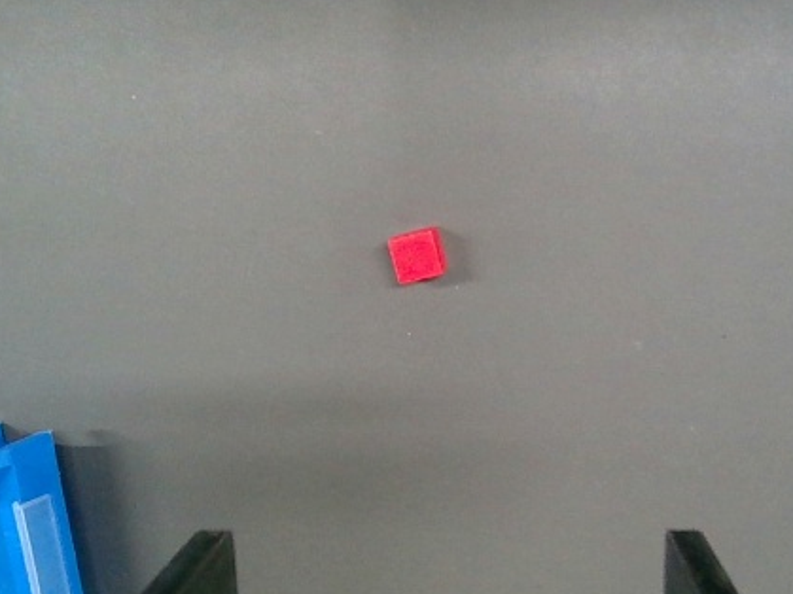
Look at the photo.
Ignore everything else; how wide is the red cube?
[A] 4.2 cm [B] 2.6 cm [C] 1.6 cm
A
